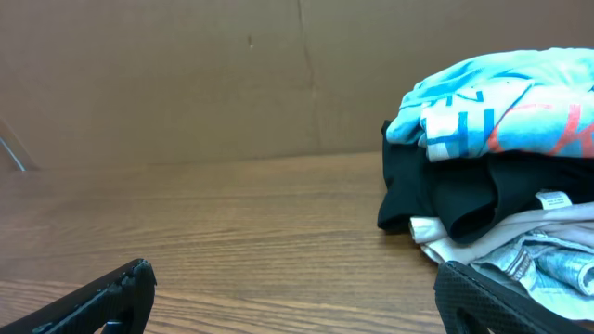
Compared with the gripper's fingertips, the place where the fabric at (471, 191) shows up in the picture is higher.
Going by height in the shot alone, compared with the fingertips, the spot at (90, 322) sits lower.
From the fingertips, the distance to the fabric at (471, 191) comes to 25 cm.
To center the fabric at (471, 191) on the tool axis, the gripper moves 16 cm to the right and 7 cm down.
